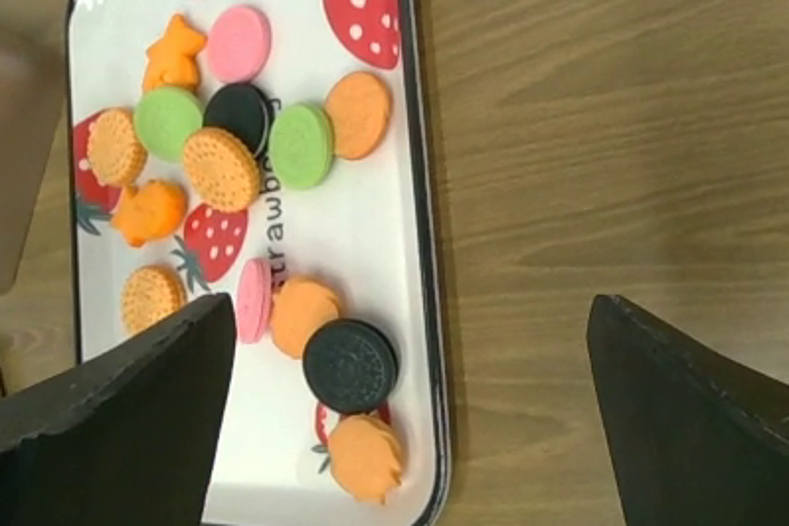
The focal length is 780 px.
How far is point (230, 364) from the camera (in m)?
0.152
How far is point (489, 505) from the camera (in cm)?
34.3
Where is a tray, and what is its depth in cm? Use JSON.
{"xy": [432, 277], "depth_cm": 35.1}
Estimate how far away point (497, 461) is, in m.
0.342
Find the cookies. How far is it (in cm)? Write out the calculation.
Position in the image: (244, 119)
Edges: (232, 133), (258, 89)
Apparent size = sqrt((258 - 232)**2 + (133 - 89)**2) = 51 px
Physical size ~ 2.8 cm
Depth = focal length * physical size / apparent size = 780 * 2.8 / 51 = 42.8 cm
